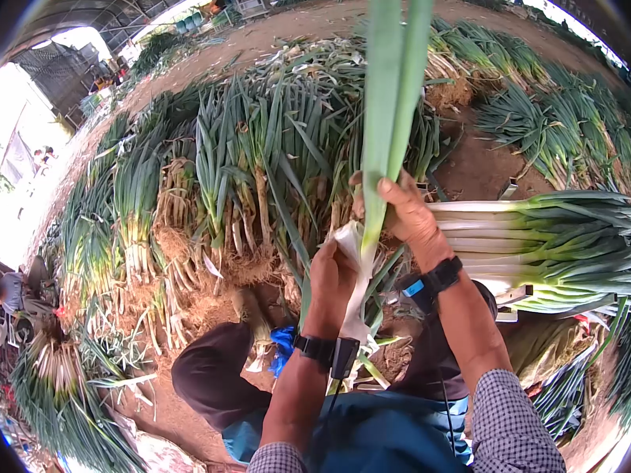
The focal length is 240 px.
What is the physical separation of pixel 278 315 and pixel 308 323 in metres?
0.526

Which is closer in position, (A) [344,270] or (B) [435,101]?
(A) [344,270]

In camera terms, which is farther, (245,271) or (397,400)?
(245,271)

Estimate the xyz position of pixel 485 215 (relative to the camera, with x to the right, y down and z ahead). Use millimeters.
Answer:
(466, -63, 548)

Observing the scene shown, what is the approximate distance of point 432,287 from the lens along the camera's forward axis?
333 millimetres

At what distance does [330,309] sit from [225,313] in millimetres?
678

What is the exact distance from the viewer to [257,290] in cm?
90.6

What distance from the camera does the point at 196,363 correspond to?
1.334 feet

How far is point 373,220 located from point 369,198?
0.132 ft

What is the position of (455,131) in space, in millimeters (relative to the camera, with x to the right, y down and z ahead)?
(742, -568, 1051)

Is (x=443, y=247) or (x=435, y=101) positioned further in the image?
(x=435, y=101)

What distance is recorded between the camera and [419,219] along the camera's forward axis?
32.4 cm

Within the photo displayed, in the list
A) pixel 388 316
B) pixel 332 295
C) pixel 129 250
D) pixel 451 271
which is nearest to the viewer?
pixel 451 271

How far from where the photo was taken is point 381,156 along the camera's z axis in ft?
0.917

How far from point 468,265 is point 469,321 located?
9.98 inches

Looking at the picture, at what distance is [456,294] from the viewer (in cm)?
30.4

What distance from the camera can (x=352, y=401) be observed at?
0.400 m

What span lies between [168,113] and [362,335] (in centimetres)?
175.8

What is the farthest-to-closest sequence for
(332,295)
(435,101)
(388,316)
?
(435,101) → (388,316) → (332,295)

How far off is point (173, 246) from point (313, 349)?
75.9cm

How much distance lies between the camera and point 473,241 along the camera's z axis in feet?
1.729

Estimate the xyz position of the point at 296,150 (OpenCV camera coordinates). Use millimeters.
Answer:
(-72, -329, 883)

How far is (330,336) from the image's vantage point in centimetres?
37.5
